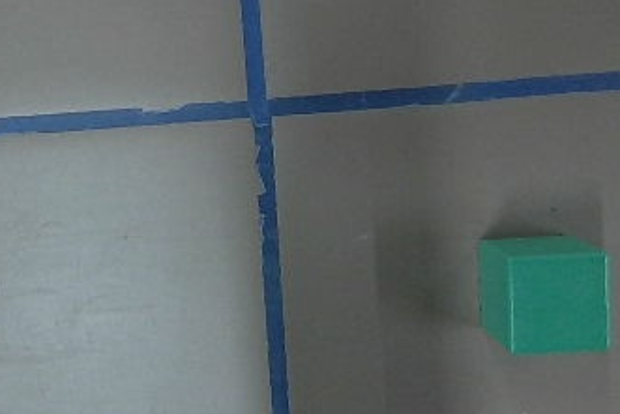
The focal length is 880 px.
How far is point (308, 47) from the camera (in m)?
0.462
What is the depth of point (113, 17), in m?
0.461
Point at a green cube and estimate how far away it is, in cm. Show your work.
Position in the image: (544, 287)
Opposite edges: (480, 295), (607, 295)
Span in the image = 607 - 480 = 127 px
Physical span: about 6.4 cm
Depth = focal length * physical span / span in the image = 880 * 6.4 / 127 = 44.3 cm
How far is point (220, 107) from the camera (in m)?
0.468
